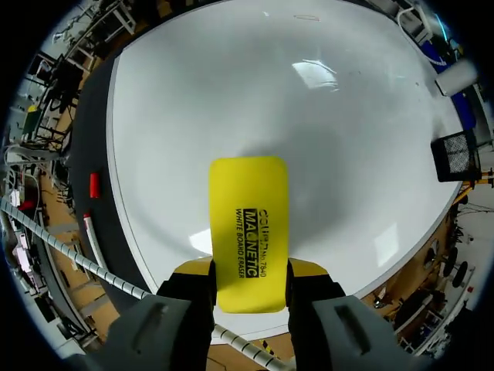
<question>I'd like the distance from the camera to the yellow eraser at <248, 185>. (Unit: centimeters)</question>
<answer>8.9 cm</answer>
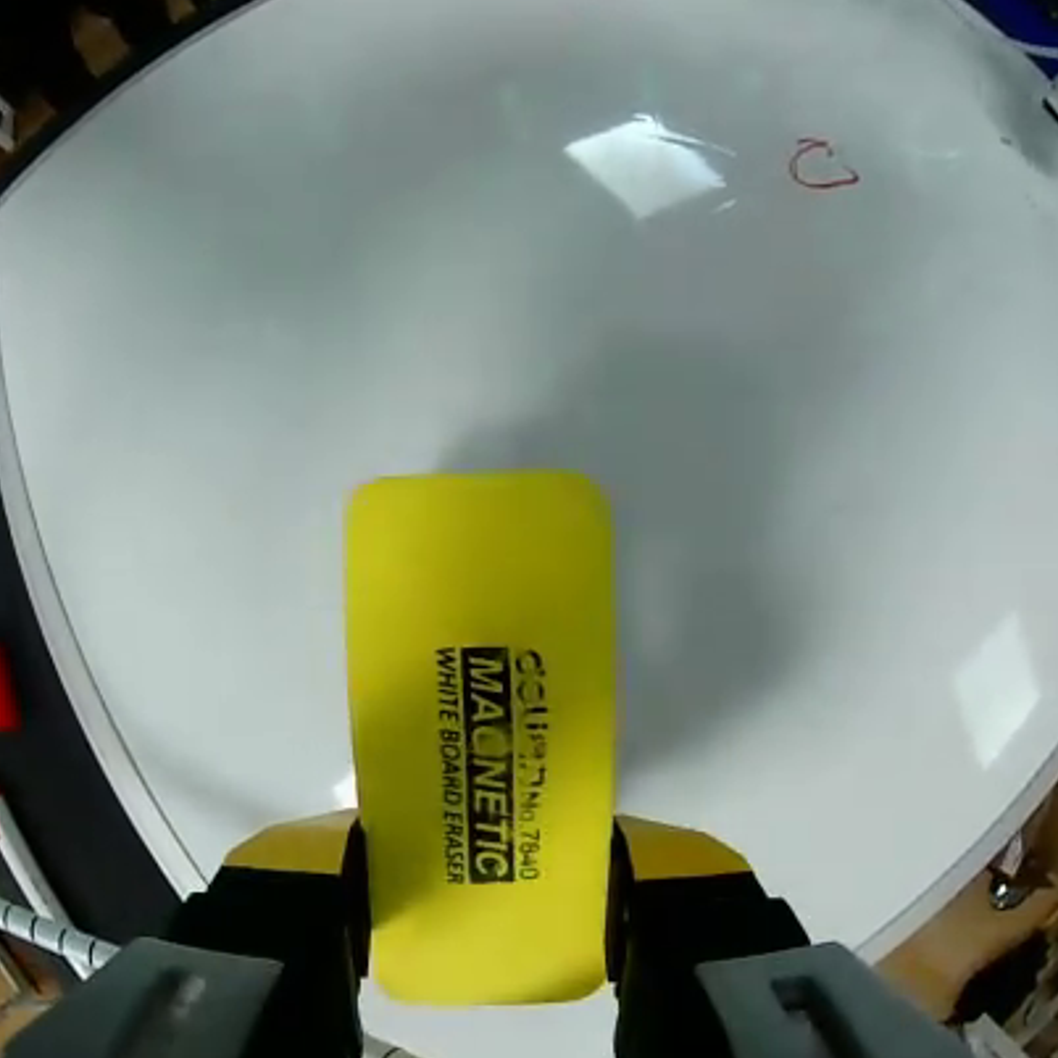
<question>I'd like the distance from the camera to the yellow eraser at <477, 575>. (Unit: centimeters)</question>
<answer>8.9 cm</answer>
